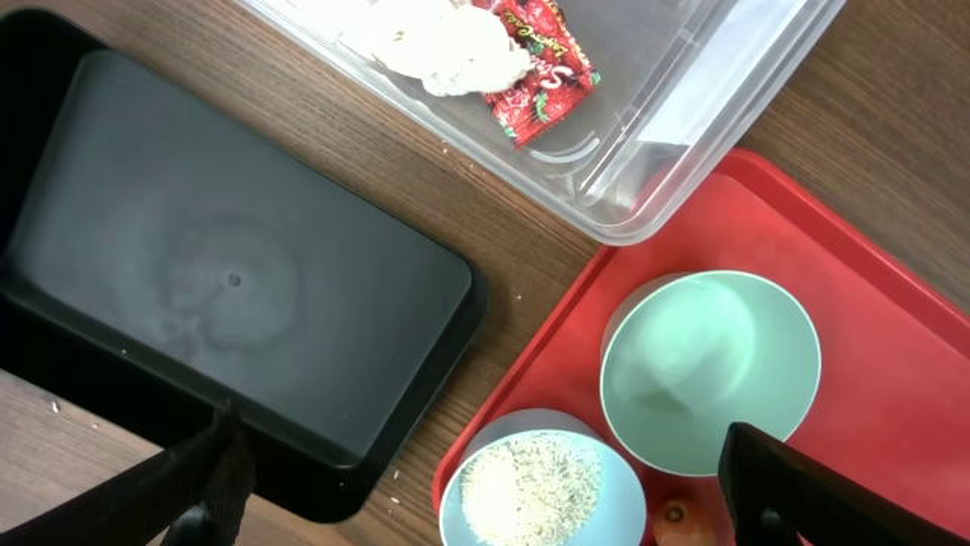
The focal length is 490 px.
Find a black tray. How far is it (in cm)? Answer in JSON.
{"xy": [214, 282], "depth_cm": 29.6}
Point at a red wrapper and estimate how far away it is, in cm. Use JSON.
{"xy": [550, 91], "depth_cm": 25.3}
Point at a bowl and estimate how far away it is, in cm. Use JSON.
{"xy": [713, 354], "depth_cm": 30.9}
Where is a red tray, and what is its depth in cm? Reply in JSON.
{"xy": [884, 431], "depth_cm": 32.6}
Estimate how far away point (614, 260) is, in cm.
29.7
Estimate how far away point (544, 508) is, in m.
0.317
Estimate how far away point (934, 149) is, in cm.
28.6
